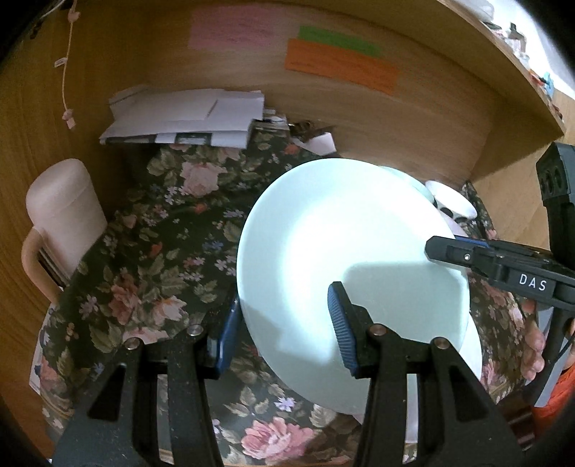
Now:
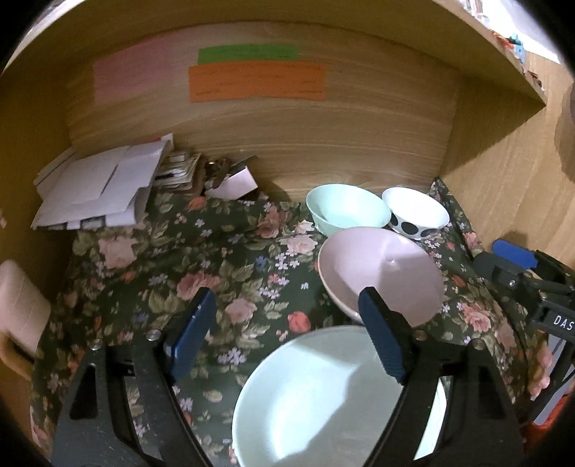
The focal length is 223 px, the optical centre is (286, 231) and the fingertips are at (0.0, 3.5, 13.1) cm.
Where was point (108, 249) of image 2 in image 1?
[191, 173]
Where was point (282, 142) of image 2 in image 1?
[354, 121]
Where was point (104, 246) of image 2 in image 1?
[187, 170]
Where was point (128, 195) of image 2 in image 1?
[242, 121]
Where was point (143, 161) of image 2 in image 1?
[248, 102]
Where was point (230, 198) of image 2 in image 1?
[316, 154]
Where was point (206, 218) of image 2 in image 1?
[295, 165]
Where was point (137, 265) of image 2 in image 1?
[211, 198]
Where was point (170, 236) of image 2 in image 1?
[259, 173]
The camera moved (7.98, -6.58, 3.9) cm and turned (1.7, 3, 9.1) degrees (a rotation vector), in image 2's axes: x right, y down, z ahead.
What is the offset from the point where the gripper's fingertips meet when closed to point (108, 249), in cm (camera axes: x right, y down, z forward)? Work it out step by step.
In image 1: (191, 173)
Lens distortion: too large to triangulate
Depth ≈ 21.1 cm
Right of the camera ≈ -22.3 cm
Down from the camera ≈ 2.3 cm
From the fingertips = (right, down, depth) − fingertips = (-22.3, 2.3, 21.1) − (0.0, 3.5, 13.1) = (-22.3, -1.2, 8.0) cm
Between the fingers? no
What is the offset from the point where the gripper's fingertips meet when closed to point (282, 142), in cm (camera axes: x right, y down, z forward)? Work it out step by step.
In image 1: (354, 121)
Lens distortion: too large to triangulate
Depth ≈ 33.1 cm
Right of the camera ≈ -0.7 cm
Down from the camera ≈ -14.1 cm
From the fingertips = (right, down, depth) − fingertips = (-0.7, -14.1, 33.1) − (0.0, 3.5, 13.1) = (-0.7, -17.6, 20.0) cm
Between the fingers? no
